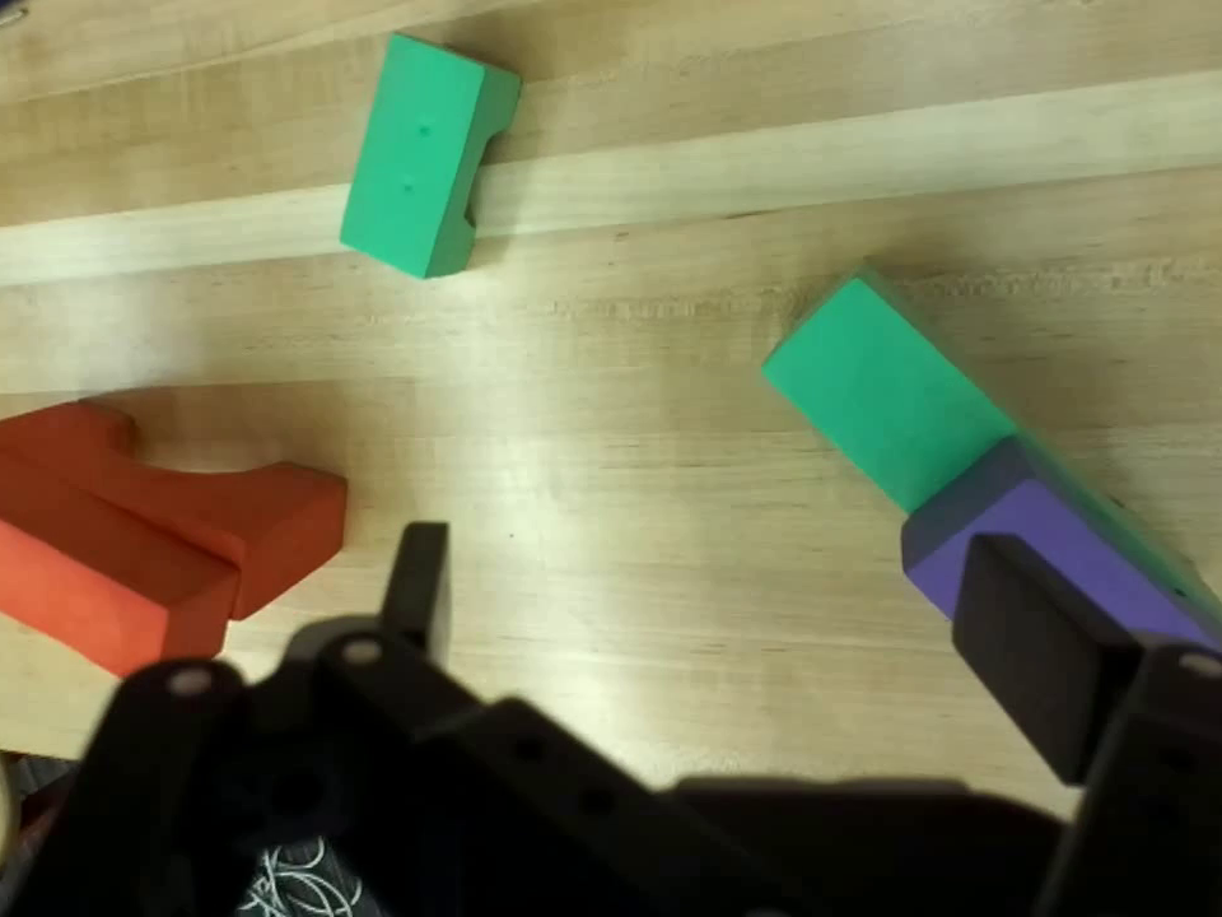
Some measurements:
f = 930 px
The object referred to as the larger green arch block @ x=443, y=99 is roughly 7.4 cm long.
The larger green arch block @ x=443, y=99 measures 4.0 cm across.
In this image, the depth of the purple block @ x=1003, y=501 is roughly 21.5 cm.
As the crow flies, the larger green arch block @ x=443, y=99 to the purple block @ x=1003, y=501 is 21.5 cm.
